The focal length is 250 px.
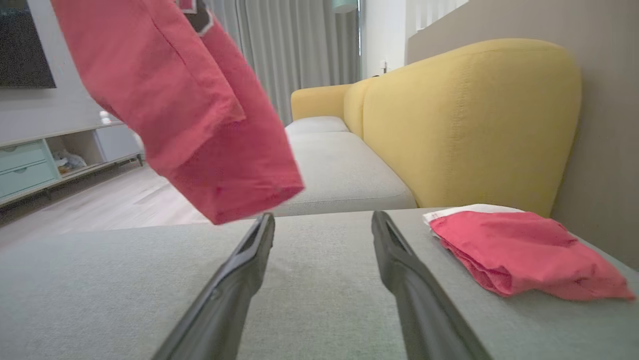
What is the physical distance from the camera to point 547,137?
0.521 metres

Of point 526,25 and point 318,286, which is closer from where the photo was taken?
point 318,286

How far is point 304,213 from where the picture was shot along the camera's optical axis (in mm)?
635

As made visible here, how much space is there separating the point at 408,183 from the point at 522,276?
55.8cm

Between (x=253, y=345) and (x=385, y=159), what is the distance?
0.938m

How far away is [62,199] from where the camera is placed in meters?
1.927

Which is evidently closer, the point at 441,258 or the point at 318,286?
the point at 318,286

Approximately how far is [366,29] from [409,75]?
8.712ft

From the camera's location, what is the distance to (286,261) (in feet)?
1.074

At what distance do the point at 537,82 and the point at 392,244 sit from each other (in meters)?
0.632

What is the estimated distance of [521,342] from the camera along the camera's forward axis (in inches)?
8.12

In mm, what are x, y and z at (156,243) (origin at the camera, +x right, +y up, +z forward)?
(-275, -73, 408)

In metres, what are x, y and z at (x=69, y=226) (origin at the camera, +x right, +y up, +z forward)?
(-1.523, -0.162, 1.438)

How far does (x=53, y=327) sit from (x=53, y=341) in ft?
0.084

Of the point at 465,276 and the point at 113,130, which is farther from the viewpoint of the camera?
the point at 113,130

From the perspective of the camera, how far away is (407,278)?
7.5 cm

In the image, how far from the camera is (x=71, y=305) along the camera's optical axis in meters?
0.280

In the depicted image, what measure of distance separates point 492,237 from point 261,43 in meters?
3.888

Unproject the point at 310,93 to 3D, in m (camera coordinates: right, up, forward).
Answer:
(-0.112, 1.252, 2.901)

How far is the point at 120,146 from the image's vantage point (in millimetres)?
2492

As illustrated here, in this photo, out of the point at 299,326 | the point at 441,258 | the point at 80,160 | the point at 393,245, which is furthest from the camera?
the point at 80,160

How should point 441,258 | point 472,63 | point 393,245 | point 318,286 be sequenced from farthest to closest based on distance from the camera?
point 472,63 > point 441,258 > point 318,286 > point 393,245

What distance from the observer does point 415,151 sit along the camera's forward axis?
0.707 meters
